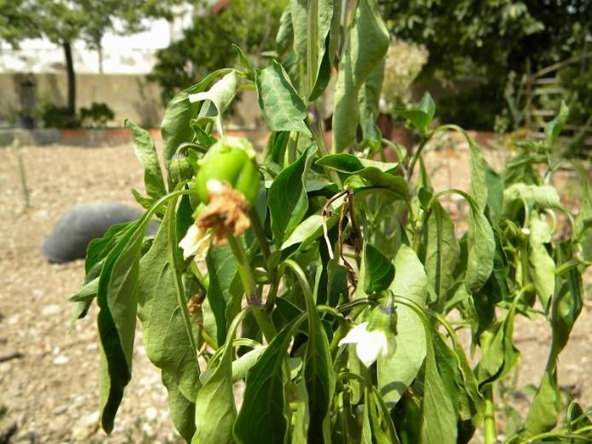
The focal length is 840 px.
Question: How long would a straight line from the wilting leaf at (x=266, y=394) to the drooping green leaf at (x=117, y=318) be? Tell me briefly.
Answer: It comes to 0.080 m.

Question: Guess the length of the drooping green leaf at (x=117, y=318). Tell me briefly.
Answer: Maybe 0.092 m.

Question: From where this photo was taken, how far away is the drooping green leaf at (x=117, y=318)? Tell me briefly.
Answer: The drooping green leaf at (x=117, y=318) sits about 0.362 m away.

